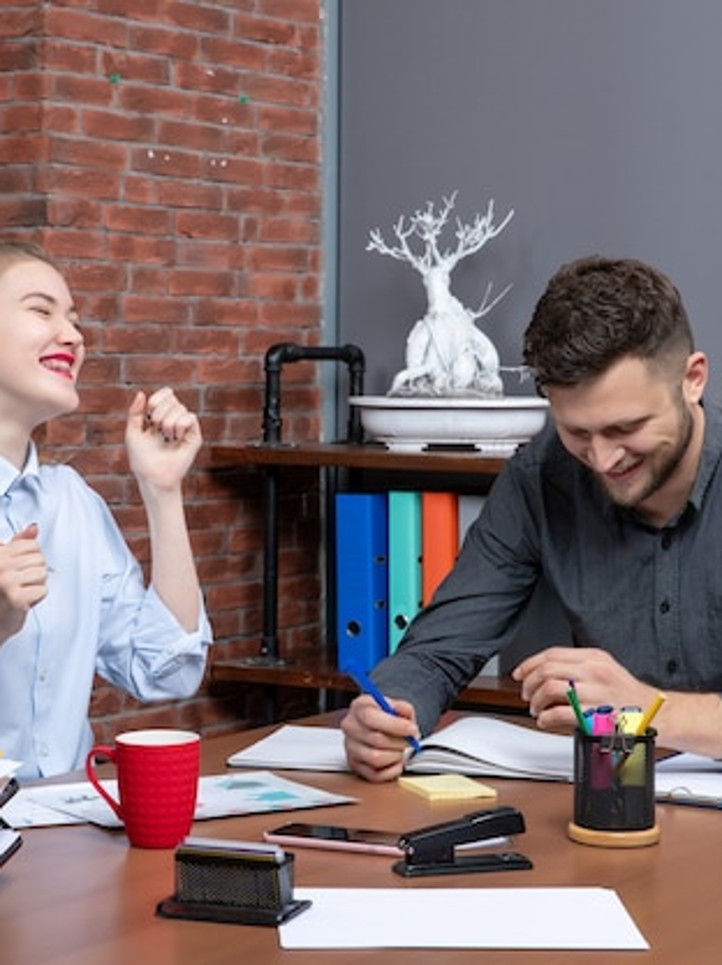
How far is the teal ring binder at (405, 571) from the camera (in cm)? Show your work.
Edges: (392, 491), (394, 651)
True size: about 31.4 cm
Size in pixels = sqrt((394 - 392)^2 + (651 - 491)^2) = 160 px
Focal length: about 1910 px
Depth = focal length * true size / size in pixels = 1910 * 31.4 / 160 = 374.8 cm
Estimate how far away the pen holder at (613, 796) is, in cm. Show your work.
Edges: (615, 732), (615, 848)
True size: about 10.8 cm
Size in pixels = 848 - 732 = 116 px
Depth = focal length * true size / size in pixels = 1910 * 10.8 / 116 = 177.8 cm
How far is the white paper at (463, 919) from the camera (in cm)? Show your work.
Edges: (279, 926), (638, 926)
True size: about 28.7 cm
Size in pixels = 638 - 279 = 359 px
Depth = focal length * true size / size in pixels = 1910 * 28.7 / 359 = 152.7 cm
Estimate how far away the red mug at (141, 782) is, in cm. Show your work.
Edges: (145, 729), (145, 849)
True size: about 10.9 cm
Size in pixels = 849 - 729 = 120 px
Depth = focal length * true size / size in pixels = 1910 * 10.9 / 120 = 173.5 cm
